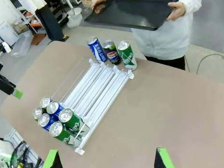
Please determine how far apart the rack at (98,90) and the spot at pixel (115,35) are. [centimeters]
183.4 centimetres

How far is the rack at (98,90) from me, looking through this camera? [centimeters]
73.3 centimetres

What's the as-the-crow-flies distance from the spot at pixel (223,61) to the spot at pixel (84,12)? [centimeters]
262.7 centimetres

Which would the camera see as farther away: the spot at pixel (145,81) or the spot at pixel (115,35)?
The spot at pixel (115,35)

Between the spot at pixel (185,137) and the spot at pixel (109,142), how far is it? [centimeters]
26.2 centimetres

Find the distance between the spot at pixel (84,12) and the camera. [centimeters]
321.6 centimetres

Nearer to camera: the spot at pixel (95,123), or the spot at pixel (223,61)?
The spot at pixel (95,123)

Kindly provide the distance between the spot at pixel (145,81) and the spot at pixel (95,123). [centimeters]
25.5 centimetres

